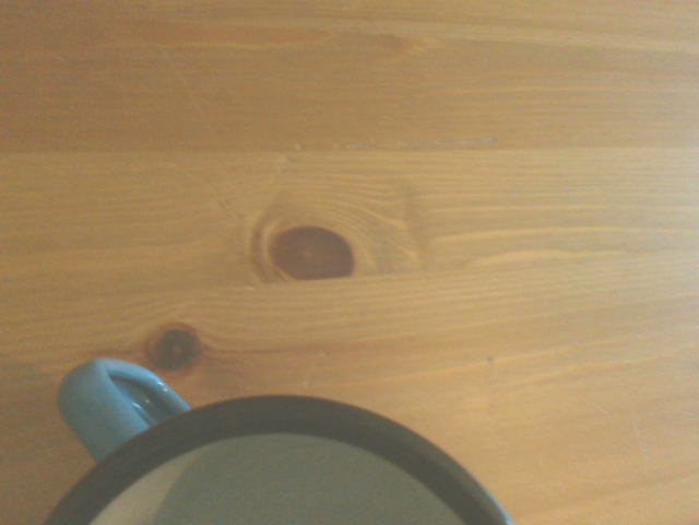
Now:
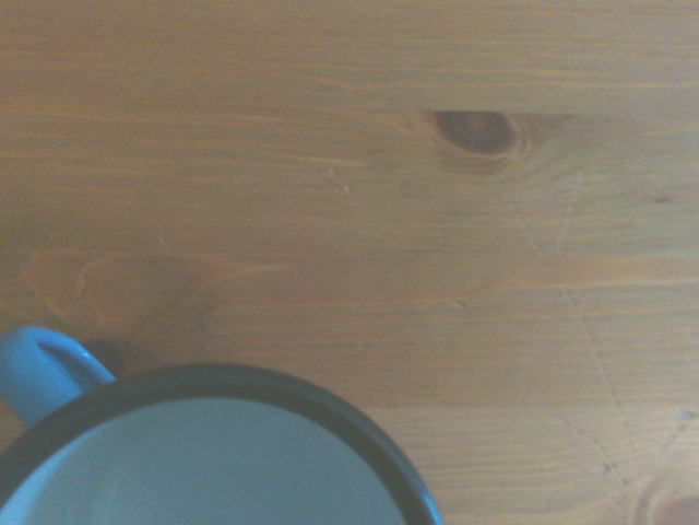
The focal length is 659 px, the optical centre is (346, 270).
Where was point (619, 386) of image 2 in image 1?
[217, 133]
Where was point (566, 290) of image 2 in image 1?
[164, 51]
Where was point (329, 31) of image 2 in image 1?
out of view
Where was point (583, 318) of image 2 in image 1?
[181, 76]
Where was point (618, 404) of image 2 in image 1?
[217, 148]
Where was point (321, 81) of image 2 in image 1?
out of view
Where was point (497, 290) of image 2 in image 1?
[99, 49]
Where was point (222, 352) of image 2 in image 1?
out of view
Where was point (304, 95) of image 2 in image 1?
out of view
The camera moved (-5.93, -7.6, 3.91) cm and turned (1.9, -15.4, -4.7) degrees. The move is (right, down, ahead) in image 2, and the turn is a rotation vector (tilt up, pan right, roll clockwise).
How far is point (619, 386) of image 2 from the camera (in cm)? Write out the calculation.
In image 1: (217, 133)
Lens distortion: small
Without the rotation = (217, 133) rotated by (-1.9, 15.4, 4.7) degrees = (406, 155)
Disparity in y = 155 - 386 = -231 px
Pixels from centre = 155 - 270 = -115 px
Depth = (focal length · move down - pixels from centre · move ahead) / disparity = (659 · (-7.6) - (-115) · 3.91) / (-231) = (-5008.4 - (-449.65)) / (-231) = -4558.75 / (-231) = 19.7 cm
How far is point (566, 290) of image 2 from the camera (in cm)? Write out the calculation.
In image 1: (164, 51)
Lens distortion: small
Without the rotation = (164, 51) rotated by (-1.9, 15.4, 4.7) degrees = (363, 75)
Disparity in y = 75 - 290 = -215 px
Pixels from centre = 75 - 270 = -195 px
Depth = (focal length · move down - pixels from centre · move ahead) / disparity = (659 · (-7.6) - (-195) · 3.91) / (-215) = (-5008.4 - (-762.45)) / (-215) = -4245.95 / (-215) = 19.7 cm
